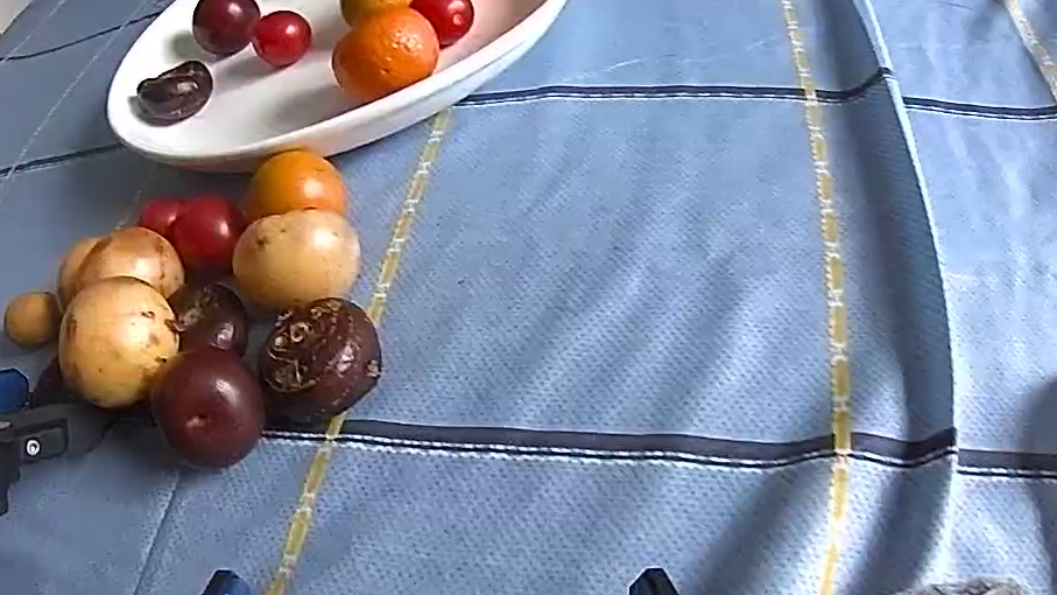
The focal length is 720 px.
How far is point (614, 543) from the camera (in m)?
0.19
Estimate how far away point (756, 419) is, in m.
0.19
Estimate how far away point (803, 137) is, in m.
0.24
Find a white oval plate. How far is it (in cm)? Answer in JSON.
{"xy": [261, 112], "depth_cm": 32.3}
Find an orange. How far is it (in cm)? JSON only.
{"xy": [390, 49], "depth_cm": 26.4}
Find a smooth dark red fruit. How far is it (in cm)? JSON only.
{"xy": [209, 401], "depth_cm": 21.3}
